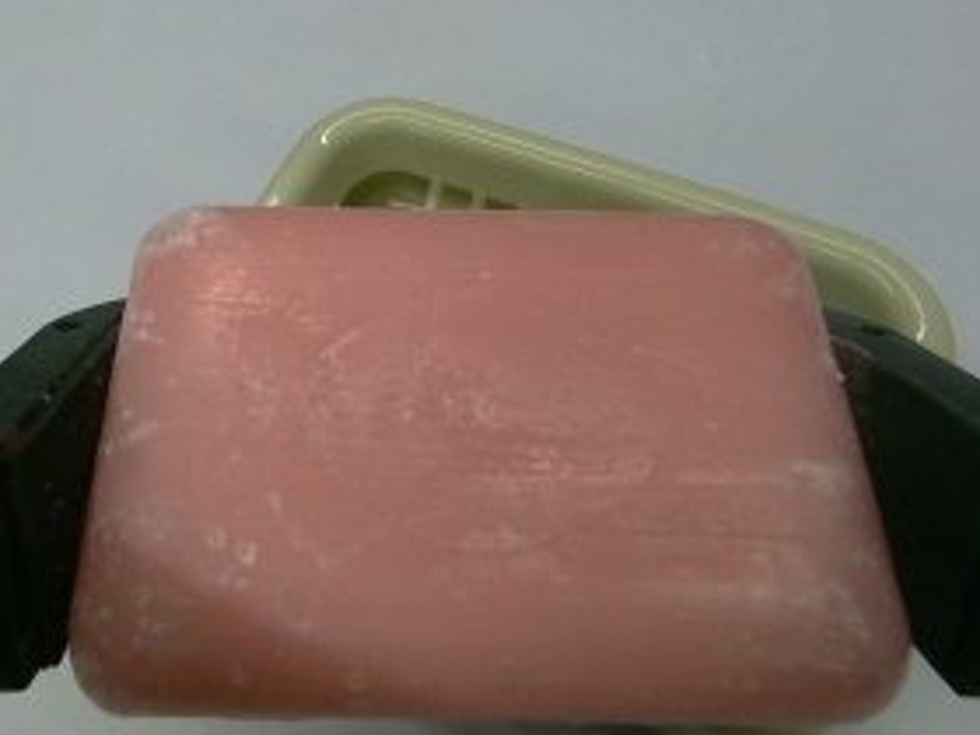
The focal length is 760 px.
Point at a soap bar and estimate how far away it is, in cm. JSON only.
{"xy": [481, 491], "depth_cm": 6.6}
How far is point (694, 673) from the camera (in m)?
0.06
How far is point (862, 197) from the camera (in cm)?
17.0
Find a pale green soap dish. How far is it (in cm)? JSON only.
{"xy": [397, 152], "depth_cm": 15.9}
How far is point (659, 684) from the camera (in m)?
0.06
